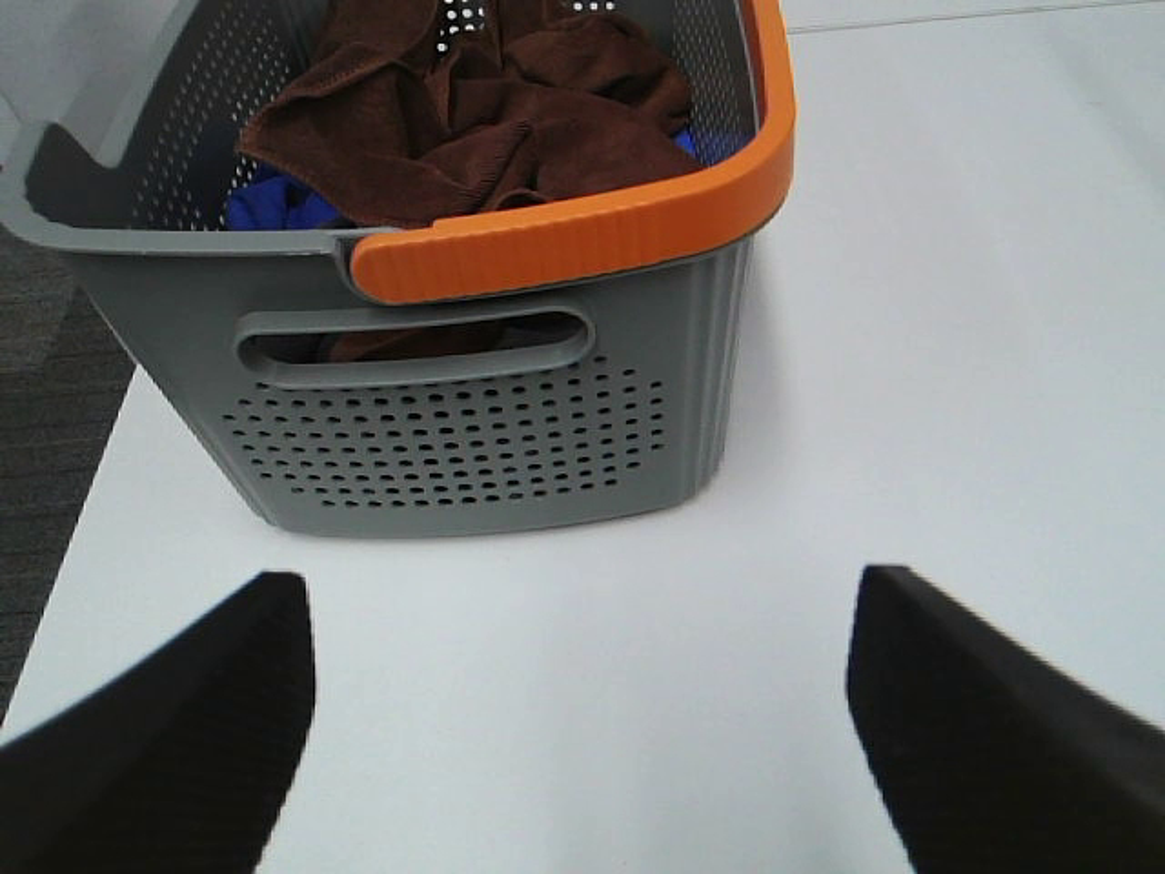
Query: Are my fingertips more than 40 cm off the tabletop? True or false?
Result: false
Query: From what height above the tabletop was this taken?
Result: It's 35.8 cm up.
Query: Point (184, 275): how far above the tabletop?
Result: It's 17.5 cm up.
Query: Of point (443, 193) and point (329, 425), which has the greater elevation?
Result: Point (443, 193) is higher.
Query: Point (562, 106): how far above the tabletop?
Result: Its height is 9.4 cm.
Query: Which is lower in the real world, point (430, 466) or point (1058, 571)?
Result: Point (1058, 571) is lower.
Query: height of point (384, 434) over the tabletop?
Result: It's 8.8 cm up.
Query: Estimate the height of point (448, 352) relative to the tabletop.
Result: It's 12.1 cm up.
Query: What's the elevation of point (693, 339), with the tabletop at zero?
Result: Its height is 11.9 cm.
